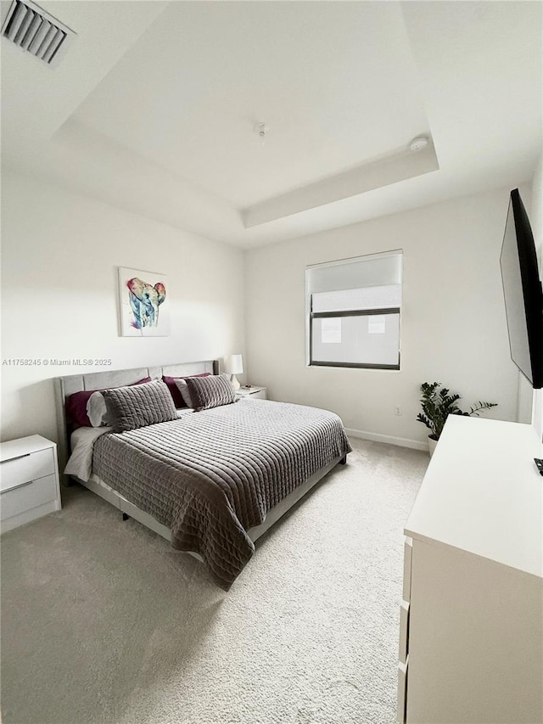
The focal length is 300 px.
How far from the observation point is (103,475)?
220 cm

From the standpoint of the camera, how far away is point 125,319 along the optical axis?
3.09 m

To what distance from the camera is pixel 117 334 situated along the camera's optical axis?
306 centimetres

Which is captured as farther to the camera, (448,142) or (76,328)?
(76,328)

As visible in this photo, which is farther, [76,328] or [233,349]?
[233,349]

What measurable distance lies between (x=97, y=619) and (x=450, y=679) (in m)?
1.49

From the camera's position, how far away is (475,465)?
1.21m

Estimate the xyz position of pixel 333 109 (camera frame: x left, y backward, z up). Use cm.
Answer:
(-41, -197, 167)

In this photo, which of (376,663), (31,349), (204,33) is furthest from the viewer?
(31,349)

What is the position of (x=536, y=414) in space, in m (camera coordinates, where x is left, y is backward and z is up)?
(-1.52, -1.70, -0.30)

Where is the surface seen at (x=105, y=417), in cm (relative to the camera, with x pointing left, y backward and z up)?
(139, -248, -46)

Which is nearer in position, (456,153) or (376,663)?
(376,663)

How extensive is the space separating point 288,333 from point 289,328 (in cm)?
7

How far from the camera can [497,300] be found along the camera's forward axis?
2764mm

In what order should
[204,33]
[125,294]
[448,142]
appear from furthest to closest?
1. [125,294]
2. [448,142]
3. [204,33]

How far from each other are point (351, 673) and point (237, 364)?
3.24 meters

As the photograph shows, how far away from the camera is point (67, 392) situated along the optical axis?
259cm

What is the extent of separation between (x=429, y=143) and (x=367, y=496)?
282 centimetres

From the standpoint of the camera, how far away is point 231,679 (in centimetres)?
116

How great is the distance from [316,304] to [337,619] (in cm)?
329

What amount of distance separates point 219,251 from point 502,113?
3152 mm

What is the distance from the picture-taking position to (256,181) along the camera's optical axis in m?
2.88

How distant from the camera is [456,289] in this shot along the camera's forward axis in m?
2.95
